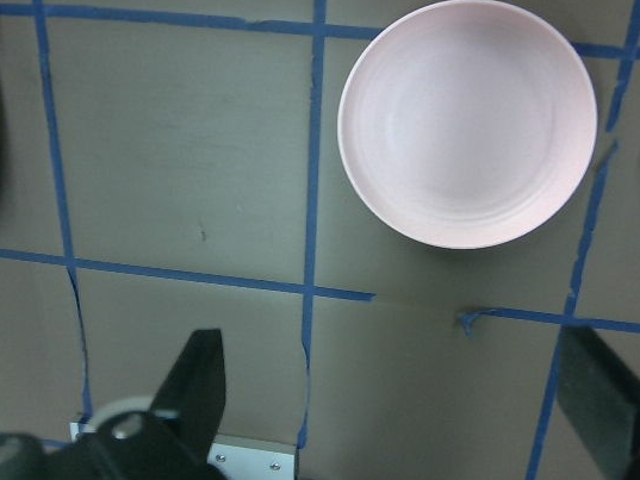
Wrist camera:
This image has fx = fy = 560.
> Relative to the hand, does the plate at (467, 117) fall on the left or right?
right
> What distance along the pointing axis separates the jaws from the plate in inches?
12.2
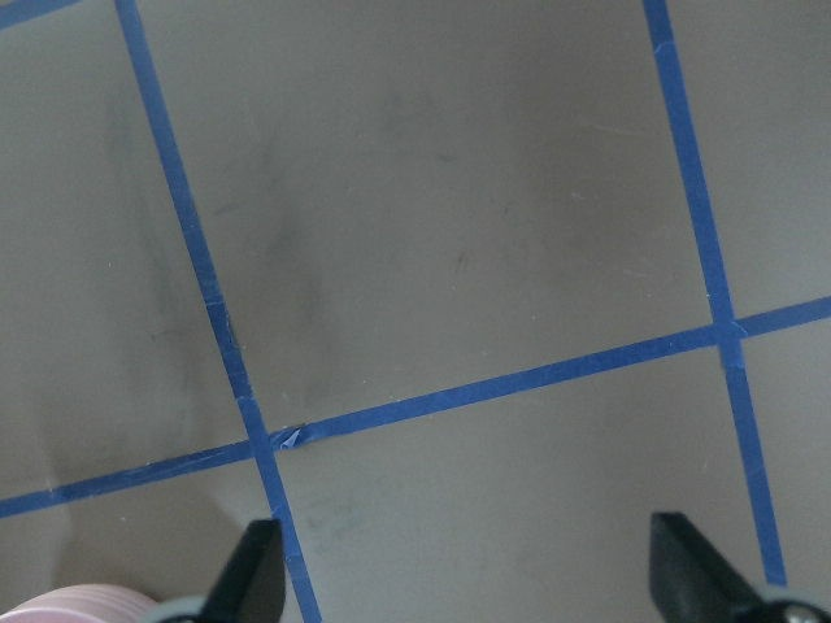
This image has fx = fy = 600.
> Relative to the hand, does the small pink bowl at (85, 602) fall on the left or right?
left
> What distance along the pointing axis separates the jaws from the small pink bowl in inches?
4.3
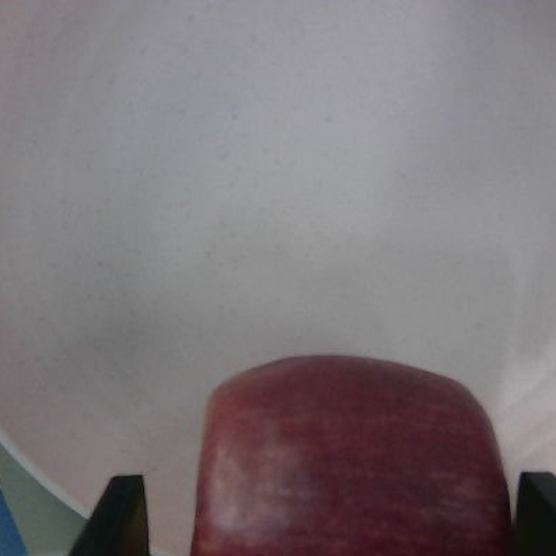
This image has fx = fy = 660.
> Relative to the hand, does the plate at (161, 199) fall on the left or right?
left
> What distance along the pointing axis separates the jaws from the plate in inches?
0.6
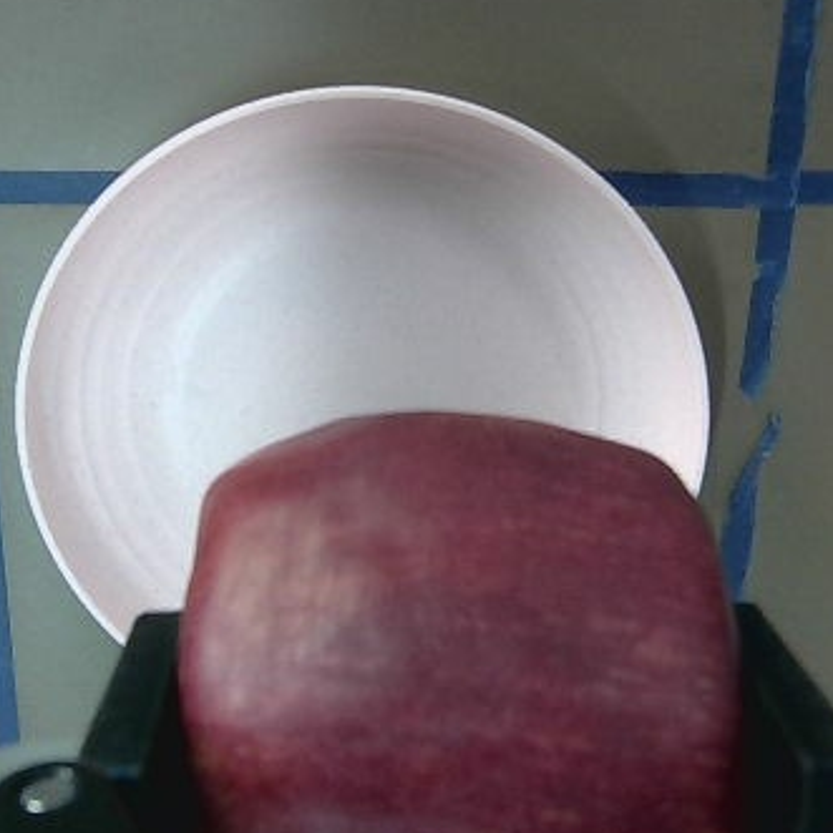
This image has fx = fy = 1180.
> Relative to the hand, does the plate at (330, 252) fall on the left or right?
left
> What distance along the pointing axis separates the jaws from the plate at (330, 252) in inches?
7.7
